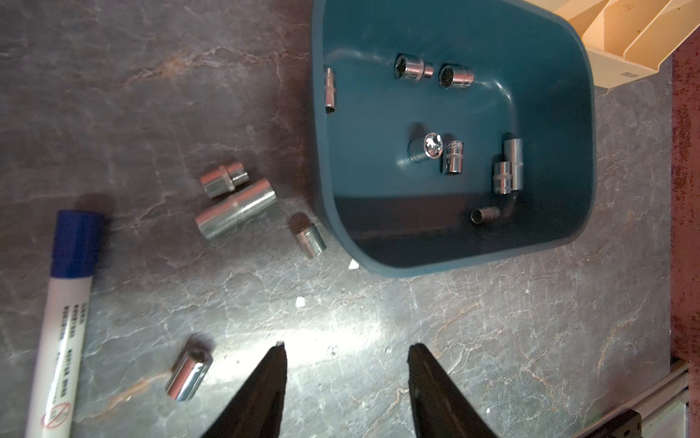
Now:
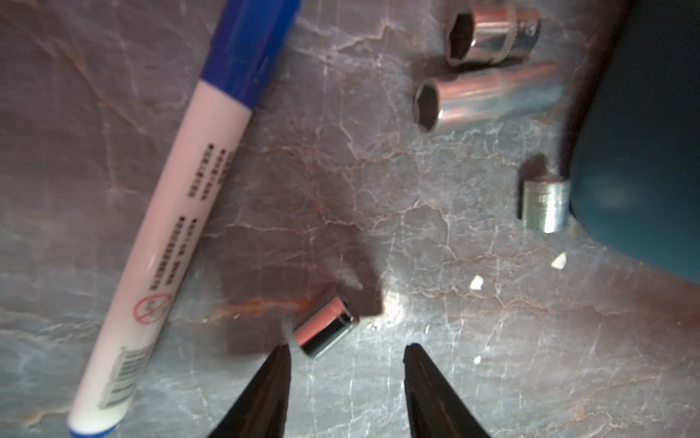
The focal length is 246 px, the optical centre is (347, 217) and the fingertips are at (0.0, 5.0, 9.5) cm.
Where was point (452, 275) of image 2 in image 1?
[279, 304]
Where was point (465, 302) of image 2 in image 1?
[298, 317]
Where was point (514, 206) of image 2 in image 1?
[301, 247]
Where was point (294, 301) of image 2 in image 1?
[169, 370]
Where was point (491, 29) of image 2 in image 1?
[212, 181]
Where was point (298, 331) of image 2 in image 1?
[170, 390]
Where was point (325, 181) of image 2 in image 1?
[161, 289]
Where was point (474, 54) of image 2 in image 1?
[214, 194]
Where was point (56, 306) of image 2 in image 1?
out of view
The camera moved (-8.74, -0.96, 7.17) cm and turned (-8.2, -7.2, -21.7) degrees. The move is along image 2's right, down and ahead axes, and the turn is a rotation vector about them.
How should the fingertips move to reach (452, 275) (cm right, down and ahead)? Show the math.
Same point in image 1: (279, 304)
Lens distortion: small
Corrected for the turn = (279, 304) rotated by (8.2, 7.2, 21.7) degrees = (293, 241)
Parallax in x = 293 - 452 = -159 px
Pixels from centre = 293 - 347 = -54 px
Depth = (focal length * move right - pixels from centre * move ahead) / parallax = (246 * (-8.74) - (-54) * 7.17) / (-159) = (-2150.04 - (-387.18)) / (-159) = -1762.86 / (-159) = 11.1 cm
Right of the camera ~ 4.8 cm
Down from the camera ~ 2.4 cm
From the fingertips = (right, down, depth) - fingertips = (4.8, 2.4, 11.1) - (0.0, 5.0, 9.5) = (4.8, -2.6, 1.6) cm
Between the fingers? no
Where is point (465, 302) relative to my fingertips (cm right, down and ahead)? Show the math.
Same point in image 1: (298, 317)
Lens distortion: small
Corrected for the turn = (298, 317) rotated by (8.2, 7.2, 21.7) degrees = (305, 259)
Parallax in x = 305 - 465 = -160 px
Pixels from centre = 305 - 347 = -42 px
Depth = (focal length * move right - pixels from centre * move ahead) / parallax = (246 * (-8.74) - (-42) * 7.17) / (-160) = (-2150.04 - (-301.14)) / (-160) = -1848.9 / (-160) = 11.6 cm
Right of the camera ~ 5.6 cm
Down from the camera ~ 3.7 cm
From the fingertips = (right, down, depth) - fingertips = (5.6, 3.7, 11.6) - (0.0, 5.0, 9.5) = (5.6, -1.3, 2.1) cm
Between the fingers? no
